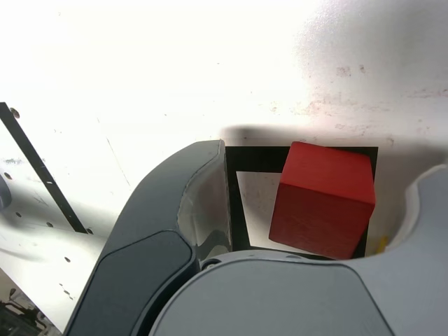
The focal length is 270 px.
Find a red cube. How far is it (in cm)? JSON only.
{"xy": [324, 206], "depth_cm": 11.7}
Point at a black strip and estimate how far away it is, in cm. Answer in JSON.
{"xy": [49, 185], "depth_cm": 26.8}
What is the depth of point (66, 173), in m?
0.25
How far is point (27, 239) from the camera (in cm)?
36.7
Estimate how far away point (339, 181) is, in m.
0.12
